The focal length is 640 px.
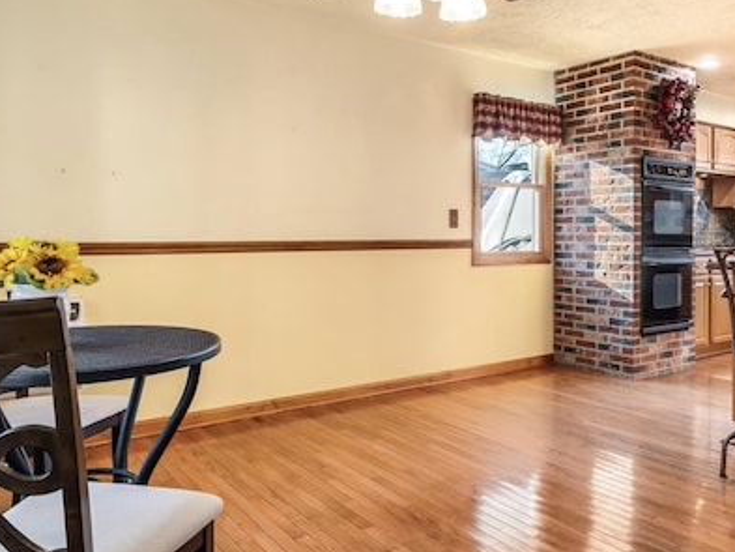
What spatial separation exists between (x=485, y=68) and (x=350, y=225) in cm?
166

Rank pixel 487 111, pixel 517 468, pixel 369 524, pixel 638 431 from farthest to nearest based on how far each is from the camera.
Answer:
pixel 487 111
pixel 638 431
pixel 517 468
pixel 369 524

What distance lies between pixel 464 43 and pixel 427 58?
30 cm

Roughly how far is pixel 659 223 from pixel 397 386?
2.34 metres

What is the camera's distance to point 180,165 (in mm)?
3484

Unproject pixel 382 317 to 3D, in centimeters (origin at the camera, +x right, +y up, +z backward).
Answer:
(11, -27, -429)

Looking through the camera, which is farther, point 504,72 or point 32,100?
point 504,72

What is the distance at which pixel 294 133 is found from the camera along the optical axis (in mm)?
3839

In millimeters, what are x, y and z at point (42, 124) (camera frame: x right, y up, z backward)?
(-1564, 736, -3126)

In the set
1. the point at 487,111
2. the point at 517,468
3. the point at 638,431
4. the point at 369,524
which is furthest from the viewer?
the point at 487,111

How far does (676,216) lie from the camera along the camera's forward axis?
15.9 feet

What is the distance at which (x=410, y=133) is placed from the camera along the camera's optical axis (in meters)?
4.32

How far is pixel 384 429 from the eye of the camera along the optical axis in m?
3.52

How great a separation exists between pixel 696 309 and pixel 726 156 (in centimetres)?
168

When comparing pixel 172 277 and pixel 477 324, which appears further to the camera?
pixel 477 324

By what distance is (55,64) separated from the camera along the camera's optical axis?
3.14 m

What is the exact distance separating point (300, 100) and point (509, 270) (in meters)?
2.09

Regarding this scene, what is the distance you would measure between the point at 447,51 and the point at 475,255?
4.87ft

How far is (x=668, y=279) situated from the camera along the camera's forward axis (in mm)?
4833

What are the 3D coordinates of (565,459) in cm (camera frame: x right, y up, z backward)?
(94, -86, -302)

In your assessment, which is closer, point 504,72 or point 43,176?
point 43,176

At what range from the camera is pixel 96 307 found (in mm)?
3273

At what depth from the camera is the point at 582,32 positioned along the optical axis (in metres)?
4.08
